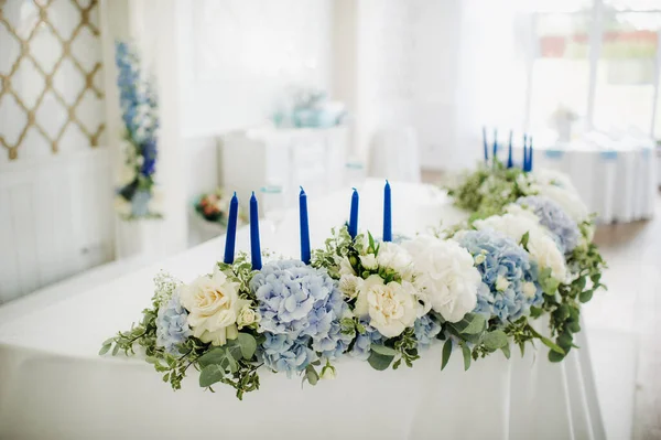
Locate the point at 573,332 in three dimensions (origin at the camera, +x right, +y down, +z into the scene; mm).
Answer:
(633, 293, 1709)

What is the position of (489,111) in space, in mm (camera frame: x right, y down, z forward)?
(1866, -1265, 7688)

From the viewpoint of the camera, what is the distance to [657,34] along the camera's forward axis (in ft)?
22.9

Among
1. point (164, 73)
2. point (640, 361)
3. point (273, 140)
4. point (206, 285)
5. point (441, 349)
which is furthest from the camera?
point (273, 140)

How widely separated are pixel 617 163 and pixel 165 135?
3.81 m

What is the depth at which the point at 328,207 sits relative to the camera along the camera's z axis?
2625mm

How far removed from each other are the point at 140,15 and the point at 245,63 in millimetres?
1399

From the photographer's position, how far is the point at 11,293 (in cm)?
323

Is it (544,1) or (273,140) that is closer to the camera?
(273,140)

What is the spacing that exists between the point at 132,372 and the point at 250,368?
260mm

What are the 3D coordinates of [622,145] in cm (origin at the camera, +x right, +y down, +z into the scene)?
(263, -67, 589)

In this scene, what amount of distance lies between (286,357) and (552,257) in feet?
2.41

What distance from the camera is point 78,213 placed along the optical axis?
12.0ft

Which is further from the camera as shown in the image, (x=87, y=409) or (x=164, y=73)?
(x=164, y=73)

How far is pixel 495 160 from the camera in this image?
2.53 m

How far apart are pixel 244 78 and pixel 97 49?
4.77 feet

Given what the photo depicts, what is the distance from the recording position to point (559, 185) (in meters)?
2.29

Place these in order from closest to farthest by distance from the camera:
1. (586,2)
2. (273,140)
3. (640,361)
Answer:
(640,361), (273,140), (586,2)

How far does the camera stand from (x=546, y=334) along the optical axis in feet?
6.08

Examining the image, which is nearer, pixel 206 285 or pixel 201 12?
pixel 206 285

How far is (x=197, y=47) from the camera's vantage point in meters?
4.43

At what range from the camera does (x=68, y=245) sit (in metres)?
3.59

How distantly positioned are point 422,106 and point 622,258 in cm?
383
